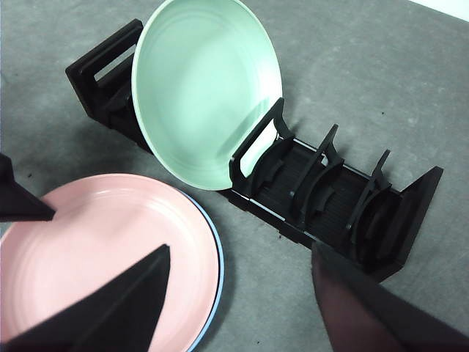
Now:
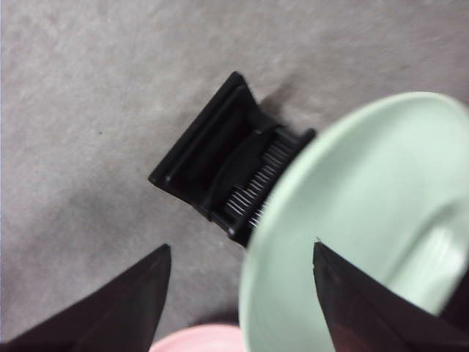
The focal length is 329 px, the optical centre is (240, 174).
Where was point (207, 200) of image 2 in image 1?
[108, 104]
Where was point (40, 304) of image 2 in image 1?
out of view
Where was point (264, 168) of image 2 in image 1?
hidden
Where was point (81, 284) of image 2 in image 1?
out of view
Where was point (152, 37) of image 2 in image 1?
[71, 20]
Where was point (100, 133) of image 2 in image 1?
[17, 74]
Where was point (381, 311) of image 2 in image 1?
on the gripper
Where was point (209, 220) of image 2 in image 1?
[109, 123]
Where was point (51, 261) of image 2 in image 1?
out of view
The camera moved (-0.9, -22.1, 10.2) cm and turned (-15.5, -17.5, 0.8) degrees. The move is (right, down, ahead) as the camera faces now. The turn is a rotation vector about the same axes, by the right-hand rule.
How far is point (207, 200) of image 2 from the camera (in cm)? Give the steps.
In image 1: (108, 104)
Lens distortion: small
With the camera's turn undone = (108, 104) rotated by (15.5, 17.5, -0.8) degrees = (207, 13)
Shift in y = 13 - 200 = -187 px
Pixels from centre = 13 - 174 = -161 px
Depth = (focal length · move down - pixels from centre · move ahead) / shift = (329 · (-22.1) - (-161) · 10.2) / (-187) = (-7270.9 - (-1642.2)) / (-187) = -5628.7 / (-187) = 30.1 cm
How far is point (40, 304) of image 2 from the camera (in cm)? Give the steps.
In image 1: out of view, so can't triangulate
Depth ≈ 34.7 cm
